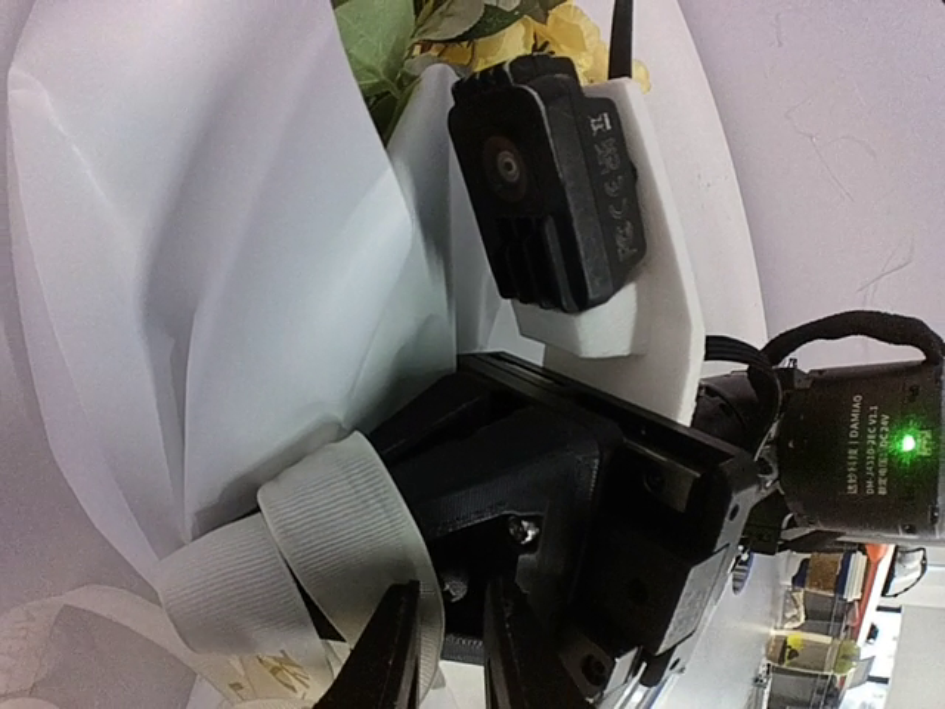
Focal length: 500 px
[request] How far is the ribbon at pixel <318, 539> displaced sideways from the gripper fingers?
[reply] left by 25 mm
